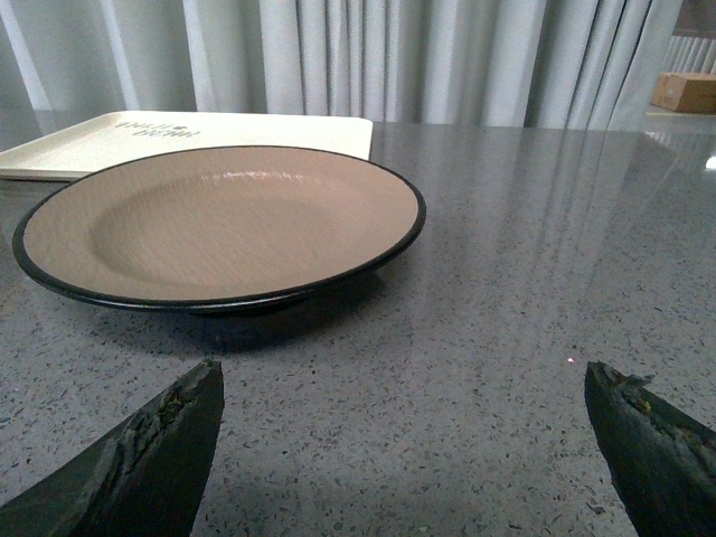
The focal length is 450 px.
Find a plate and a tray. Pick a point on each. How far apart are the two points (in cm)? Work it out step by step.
Plate: at (215, 229), depth ≈ 28.9 cm
Tray: at (113, 139), depth ≈ 56.8 cm
Difference in the image plane ≈ 26.5 cm
Depth difference = 56.8 - 28.9 = 27.9 cm
Total distance = sqrt(difference in the image plane^2 + depth difference^2) = sqrt(26.5^2 + 27.9^2) = 38.5 cm
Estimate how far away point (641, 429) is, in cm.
8.2
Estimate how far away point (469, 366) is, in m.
0.213
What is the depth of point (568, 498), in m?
0.156
